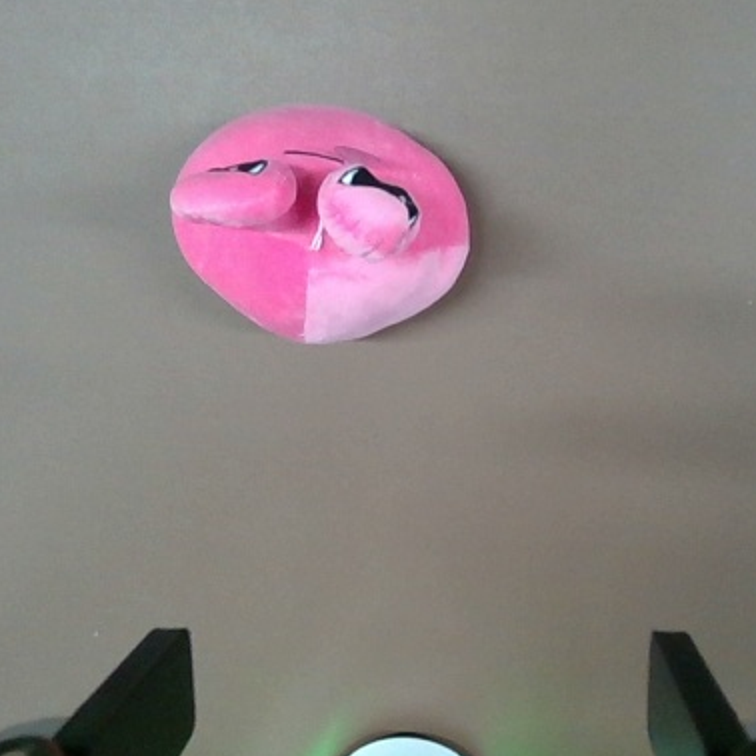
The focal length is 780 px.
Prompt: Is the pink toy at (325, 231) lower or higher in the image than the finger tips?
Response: Higher.

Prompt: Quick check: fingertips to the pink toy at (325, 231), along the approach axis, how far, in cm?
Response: 27.0 centimeters.

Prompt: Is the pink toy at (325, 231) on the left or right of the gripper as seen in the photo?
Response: Left.

